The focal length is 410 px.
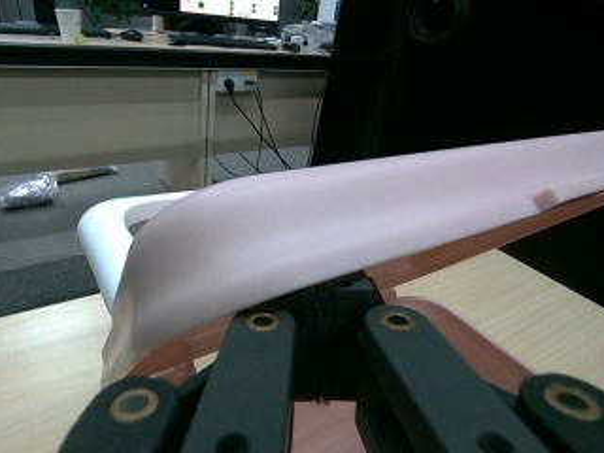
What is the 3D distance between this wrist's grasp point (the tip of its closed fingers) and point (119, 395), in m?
0.066

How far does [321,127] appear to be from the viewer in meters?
1.474

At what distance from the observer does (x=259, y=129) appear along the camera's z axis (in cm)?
172.6

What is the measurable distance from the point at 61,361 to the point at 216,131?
4.587 feet

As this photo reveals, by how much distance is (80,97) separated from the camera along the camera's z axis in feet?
4.348

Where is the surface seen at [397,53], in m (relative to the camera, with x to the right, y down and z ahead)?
(0.300, -0.549, 1.322)

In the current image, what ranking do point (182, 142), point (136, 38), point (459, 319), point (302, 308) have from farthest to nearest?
point (182, 142)
point (136, 38)
point (459, 319)
point (302, 308)

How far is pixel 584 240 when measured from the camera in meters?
1.019

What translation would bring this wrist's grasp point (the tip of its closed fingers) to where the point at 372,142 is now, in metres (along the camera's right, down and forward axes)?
(0.245, -0.303, 1.348)

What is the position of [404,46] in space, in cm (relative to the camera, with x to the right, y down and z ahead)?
(32.3, -57.0, 131.8)

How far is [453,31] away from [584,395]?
1.300 metres

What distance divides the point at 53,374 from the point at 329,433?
237 mm

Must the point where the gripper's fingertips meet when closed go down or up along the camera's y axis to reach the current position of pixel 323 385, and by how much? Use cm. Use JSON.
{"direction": "down", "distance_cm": 2.5}

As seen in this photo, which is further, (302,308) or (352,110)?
(352,110)

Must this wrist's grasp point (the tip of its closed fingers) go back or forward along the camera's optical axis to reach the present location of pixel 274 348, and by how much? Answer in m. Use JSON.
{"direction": "back", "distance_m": 0.049}

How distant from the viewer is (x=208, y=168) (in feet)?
5.615

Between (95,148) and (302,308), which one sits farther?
(95,148)

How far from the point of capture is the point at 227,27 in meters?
1.770

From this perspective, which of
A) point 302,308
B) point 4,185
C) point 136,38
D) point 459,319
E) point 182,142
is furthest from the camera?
point 4,185

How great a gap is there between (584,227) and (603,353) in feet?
2.168

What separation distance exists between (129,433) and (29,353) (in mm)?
382

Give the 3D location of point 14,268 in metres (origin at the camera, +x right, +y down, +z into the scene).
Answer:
(-1.034, 0.153, 1.389)

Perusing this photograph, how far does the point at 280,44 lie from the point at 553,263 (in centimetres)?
133.6

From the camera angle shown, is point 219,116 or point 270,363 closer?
point 270,363

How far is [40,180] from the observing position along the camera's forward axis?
1.899 metres

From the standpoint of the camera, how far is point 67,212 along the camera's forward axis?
69.85 inches

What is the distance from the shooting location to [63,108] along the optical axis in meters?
1.312
